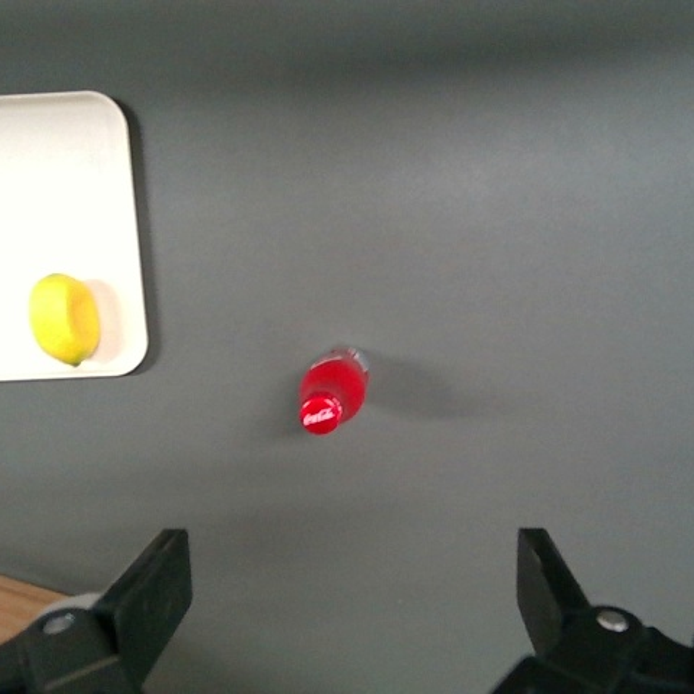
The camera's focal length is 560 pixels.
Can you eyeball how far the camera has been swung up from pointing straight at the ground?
Roughly 8°.

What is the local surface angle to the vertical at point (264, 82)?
Roughly 90°.

